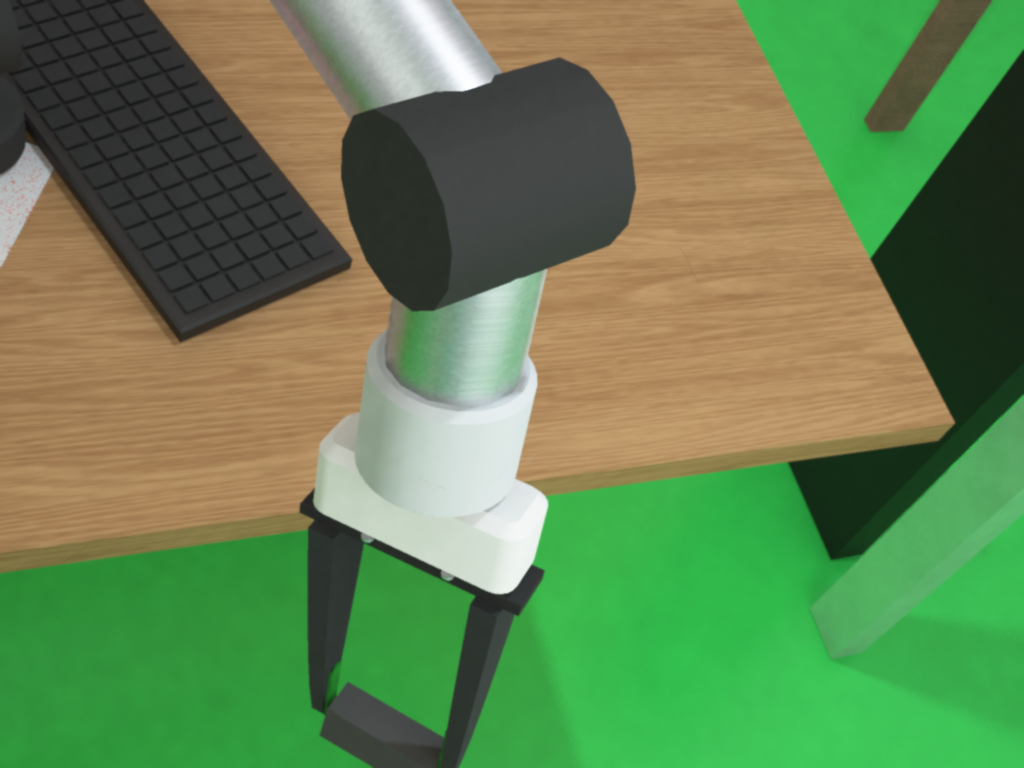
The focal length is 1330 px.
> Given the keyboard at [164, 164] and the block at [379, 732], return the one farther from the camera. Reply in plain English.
For the keyboard at [164, 164] versus the block at [379, 732], the deeper object is the keyboard.
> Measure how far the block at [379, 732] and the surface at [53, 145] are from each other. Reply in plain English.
Measured in 3D, the distance from the block at [379, 732] to the surface at [53, 145] is 503 millimetres.
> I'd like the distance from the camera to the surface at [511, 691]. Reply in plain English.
The camera sees the surface at [511, 691] at a depth of 1655 millimetres.
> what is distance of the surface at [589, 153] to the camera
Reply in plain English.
Looking through the camera, the surface at [589, 153] is about 391 millimetres away.
